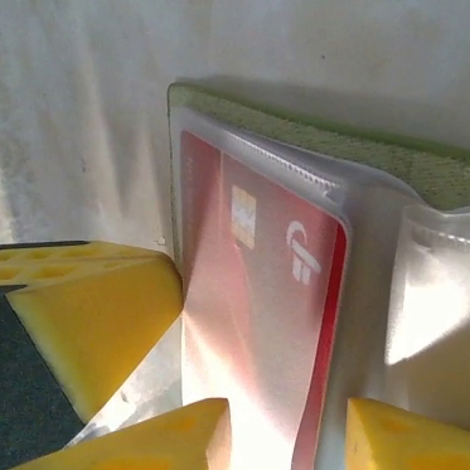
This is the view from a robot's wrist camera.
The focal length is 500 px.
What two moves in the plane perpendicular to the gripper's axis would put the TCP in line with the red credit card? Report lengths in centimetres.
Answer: left: 0.5 and up: 2.1
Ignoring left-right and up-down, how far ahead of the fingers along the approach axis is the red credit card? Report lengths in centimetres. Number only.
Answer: 3.0
